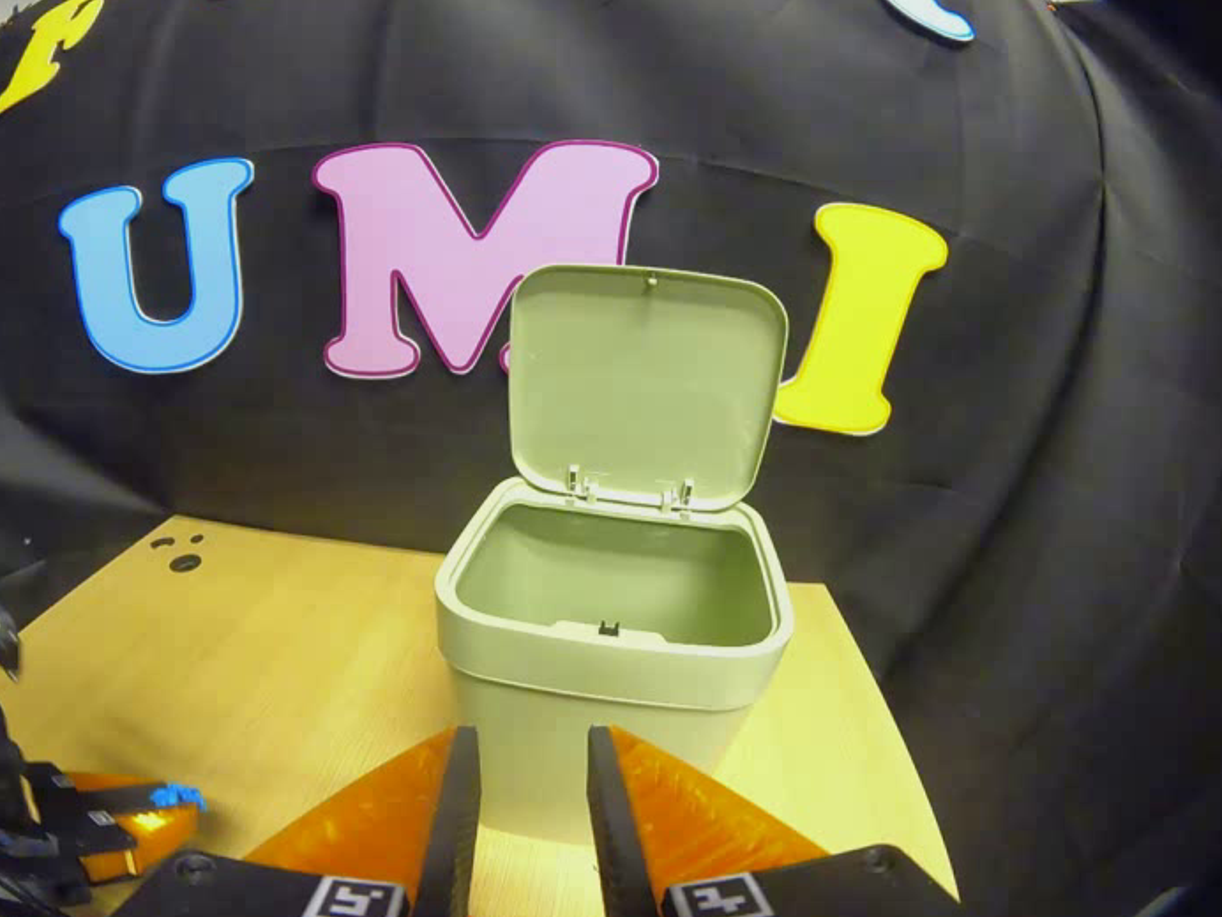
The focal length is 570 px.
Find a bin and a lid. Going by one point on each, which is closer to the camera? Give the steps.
Bin: pixel (610, 585), depth ≈ 48.1 cm
Lid: pixel (648, 347), depth ≈ 36.4 cm
Compare the depths: 36.4 < 48.1
Closer to the camera: lid
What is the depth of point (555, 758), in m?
0.298
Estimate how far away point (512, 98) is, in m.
0.417
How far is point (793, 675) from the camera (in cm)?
55.1
